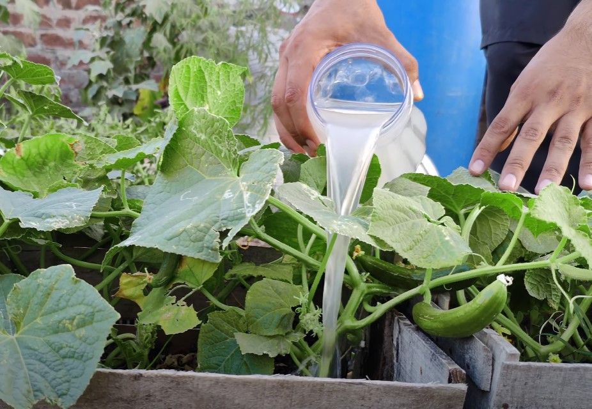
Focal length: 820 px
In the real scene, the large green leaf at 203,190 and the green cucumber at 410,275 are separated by 245 millimetres, point to point.
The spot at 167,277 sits 870 millimetres from the camera.
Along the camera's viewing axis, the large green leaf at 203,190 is 826 millimetres out.
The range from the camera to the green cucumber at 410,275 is 890 millimetres.
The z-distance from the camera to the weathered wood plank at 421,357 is 875 millimetres.
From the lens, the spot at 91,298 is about 765 millimetres away.
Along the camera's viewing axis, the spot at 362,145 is 1051 millimetres out.
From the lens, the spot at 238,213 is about 771 millimetres away.
